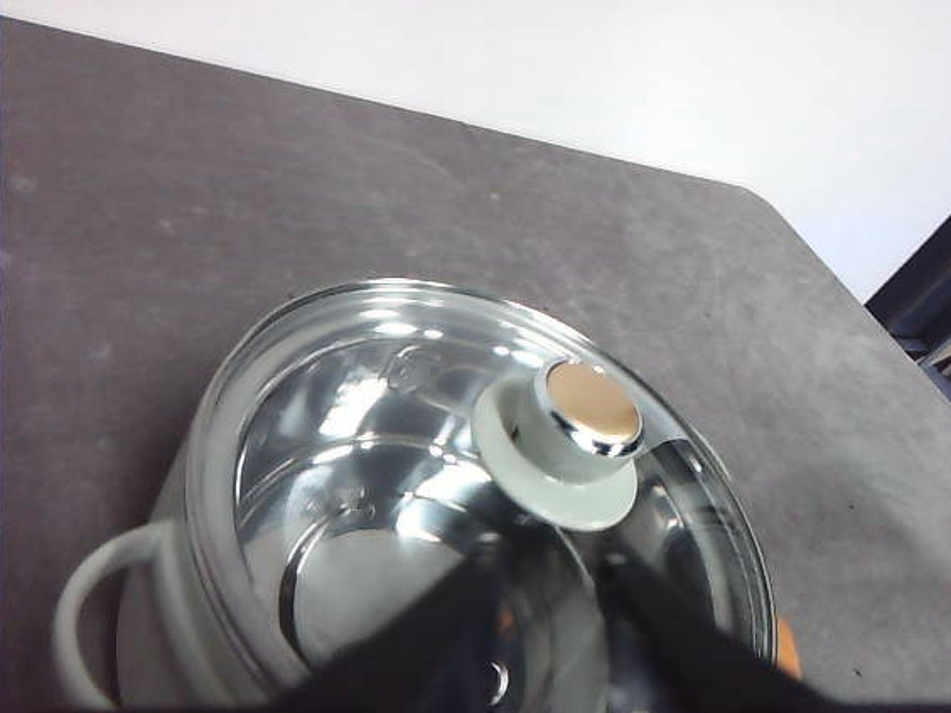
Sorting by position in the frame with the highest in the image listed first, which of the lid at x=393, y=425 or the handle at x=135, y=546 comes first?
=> the lid
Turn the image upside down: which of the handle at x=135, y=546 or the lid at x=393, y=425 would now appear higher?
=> the handle
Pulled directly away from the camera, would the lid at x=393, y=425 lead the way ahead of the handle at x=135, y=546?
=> yes
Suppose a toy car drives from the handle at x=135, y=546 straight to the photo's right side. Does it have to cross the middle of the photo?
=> yes
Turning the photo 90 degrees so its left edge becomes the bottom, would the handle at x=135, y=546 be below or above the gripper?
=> below
